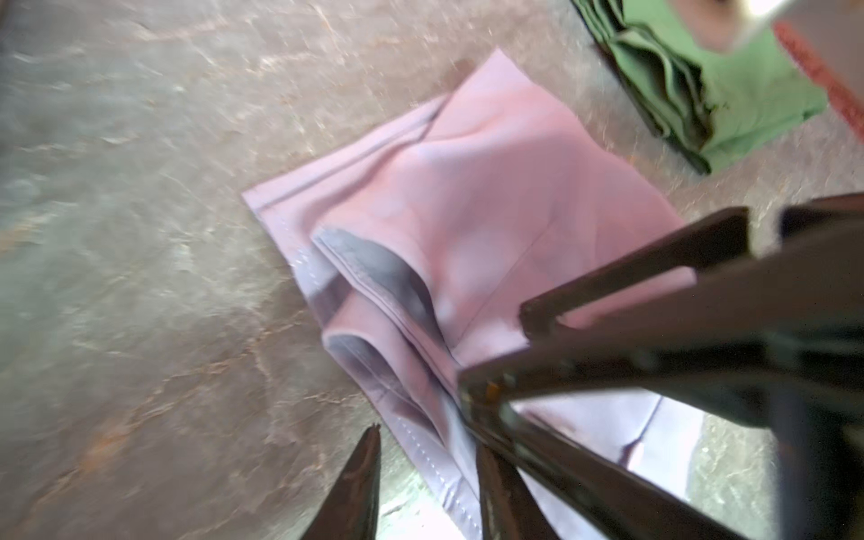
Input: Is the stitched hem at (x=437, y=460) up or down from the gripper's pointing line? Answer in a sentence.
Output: To aim directly at the stitched hem at (x=437, y=460), the end effector must shift, in its own frame, down.
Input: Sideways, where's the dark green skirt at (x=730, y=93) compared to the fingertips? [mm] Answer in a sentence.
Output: The left-right offset of the dark green skirt at (x=730, y=93) with respect to the end effector is 261 millimetres right.
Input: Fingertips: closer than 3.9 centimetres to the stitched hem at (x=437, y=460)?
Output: no
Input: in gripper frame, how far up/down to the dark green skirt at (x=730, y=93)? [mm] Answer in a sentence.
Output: The gripper's vertical error to the dark green skirt at (x=730, y=93), expressed in its own frame, is 96 millimetres up.
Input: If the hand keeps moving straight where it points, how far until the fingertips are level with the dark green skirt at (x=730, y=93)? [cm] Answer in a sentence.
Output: Measured along the approach axis, the fingertips are short of the dark green skirt at (x=730, y=93) by 23.6 centimetres.
